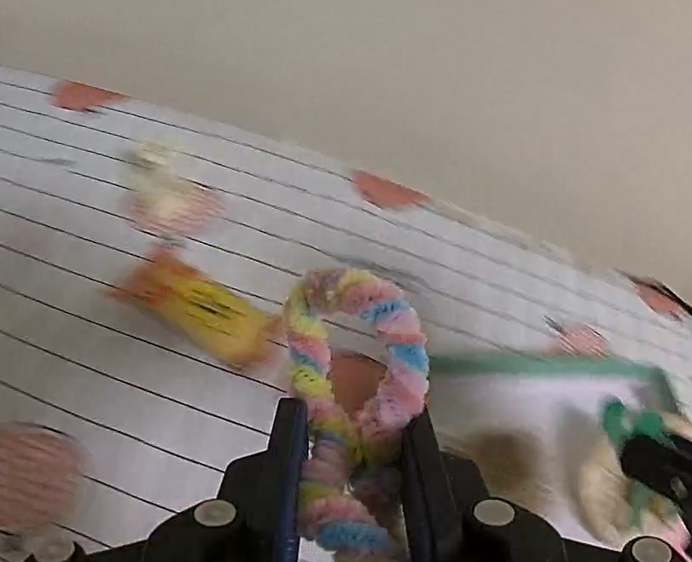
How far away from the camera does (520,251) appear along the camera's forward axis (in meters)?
0.442

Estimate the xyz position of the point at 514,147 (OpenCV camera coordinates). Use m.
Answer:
(0.160, -0.126, 0.468)

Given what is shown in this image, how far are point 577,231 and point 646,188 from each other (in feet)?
0.290

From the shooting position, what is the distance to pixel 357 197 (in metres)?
0.429

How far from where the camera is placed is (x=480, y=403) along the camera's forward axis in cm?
31.8

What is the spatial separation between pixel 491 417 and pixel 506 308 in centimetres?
10.5

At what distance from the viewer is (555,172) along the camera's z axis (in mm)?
475

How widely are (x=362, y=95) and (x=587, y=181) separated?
234 mm

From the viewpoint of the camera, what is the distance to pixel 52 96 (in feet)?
1.375

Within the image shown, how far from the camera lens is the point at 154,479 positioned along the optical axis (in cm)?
24.1

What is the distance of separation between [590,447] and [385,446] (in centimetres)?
27.6

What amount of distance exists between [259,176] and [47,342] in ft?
0.708

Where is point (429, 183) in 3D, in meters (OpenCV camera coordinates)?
(0.083, -0.096, 0.510)

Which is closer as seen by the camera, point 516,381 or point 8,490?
point 8,490

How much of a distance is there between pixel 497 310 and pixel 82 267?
0.298 m

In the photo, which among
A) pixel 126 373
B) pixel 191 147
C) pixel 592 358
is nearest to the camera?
pixel 126 373

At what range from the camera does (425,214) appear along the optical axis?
0.437m

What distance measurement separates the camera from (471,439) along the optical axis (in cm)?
26.6

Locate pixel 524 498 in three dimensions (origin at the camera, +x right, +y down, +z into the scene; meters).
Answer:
(0.094, 0.115, 0.250)

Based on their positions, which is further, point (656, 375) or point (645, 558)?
point (656, 375)

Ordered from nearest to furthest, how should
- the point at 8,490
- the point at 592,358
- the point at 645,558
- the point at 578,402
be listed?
the point at 645,558
the point at 8,490
the point at 578,402
the point at 592,358

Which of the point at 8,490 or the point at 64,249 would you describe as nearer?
the point at 8,490

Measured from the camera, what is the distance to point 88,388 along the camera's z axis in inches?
10.29
